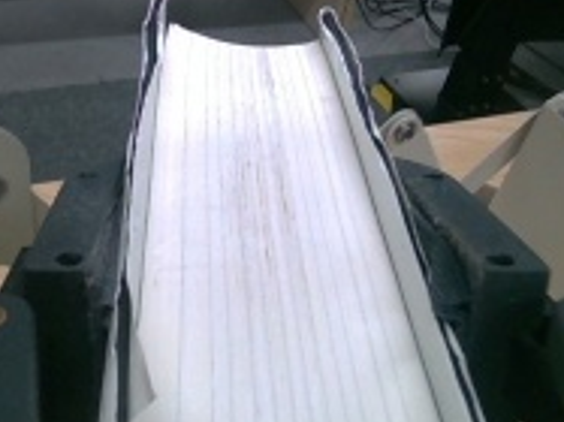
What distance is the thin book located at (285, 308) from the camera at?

Approx. 3.4 inches.

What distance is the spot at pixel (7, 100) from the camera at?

Approx. 56.1 inches.

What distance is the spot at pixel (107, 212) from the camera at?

Approx. 3.4 inches.

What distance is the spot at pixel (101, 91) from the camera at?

Approx. 59.7 inches.

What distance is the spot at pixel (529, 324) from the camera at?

Approx. 3.3 inches.

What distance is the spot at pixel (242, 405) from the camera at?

Approx. 3.1 inches.

